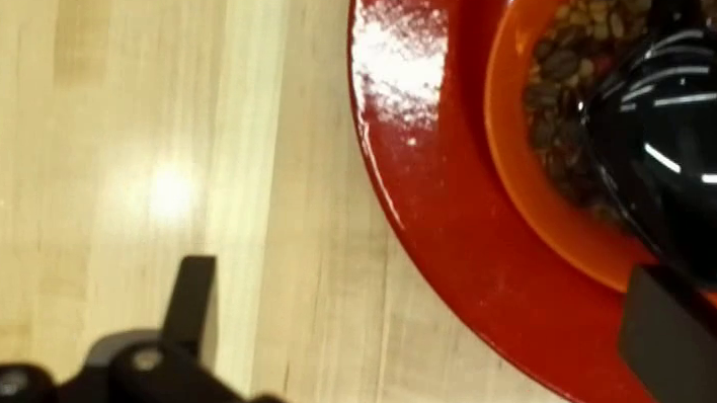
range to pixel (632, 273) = 16.3 cm
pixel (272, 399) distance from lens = 9.6 cm
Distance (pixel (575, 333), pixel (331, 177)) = 10.4 cm
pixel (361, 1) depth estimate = 25.6 cm
